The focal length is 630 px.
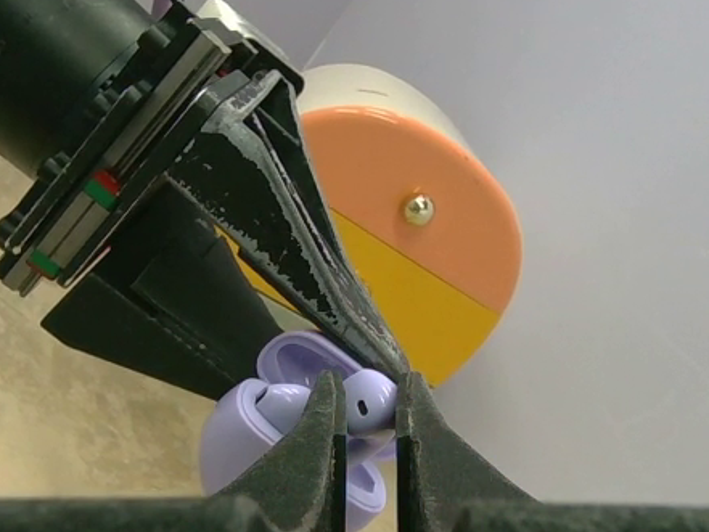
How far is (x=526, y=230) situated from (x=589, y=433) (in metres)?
0.186

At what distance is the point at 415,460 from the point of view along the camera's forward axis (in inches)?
3.53

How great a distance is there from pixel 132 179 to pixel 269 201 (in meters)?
0.030

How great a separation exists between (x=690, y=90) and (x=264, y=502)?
1.744 feet

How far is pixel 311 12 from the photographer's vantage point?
73.4 centimetres

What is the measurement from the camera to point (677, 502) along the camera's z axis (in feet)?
1.501

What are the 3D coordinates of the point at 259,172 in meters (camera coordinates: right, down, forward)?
(-0.021, -0.020, 0.143)

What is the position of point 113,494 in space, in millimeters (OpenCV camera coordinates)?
(-142, 134, 364)

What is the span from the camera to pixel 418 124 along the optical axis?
409mm

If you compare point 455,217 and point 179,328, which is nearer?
point 179,328

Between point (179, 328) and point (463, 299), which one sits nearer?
point (179, 328)

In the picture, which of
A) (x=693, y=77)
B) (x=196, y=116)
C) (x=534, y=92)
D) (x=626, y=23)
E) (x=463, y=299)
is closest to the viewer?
(x=196, y=116)

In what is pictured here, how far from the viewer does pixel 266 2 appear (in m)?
0.698

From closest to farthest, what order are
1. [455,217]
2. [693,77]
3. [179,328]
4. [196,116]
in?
[196,116]
[179,328]
[455,217]
[693,77]

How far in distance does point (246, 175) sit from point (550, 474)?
18.50 inches

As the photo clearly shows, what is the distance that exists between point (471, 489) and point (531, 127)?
54.6 centimetres

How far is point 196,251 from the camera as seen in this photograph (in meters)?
0.181

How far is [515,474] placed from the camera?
54.4 centimetres

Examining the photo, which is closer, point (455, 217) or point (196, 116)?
point (196, 116)

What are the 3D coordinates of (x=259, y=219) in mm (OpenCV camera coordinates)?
(-22, -10, 146)

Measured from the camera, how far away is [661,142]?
50.6 centimetres

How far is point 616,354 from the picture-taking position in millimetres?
504

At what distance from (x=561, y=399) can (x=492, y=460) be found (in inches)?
3.47
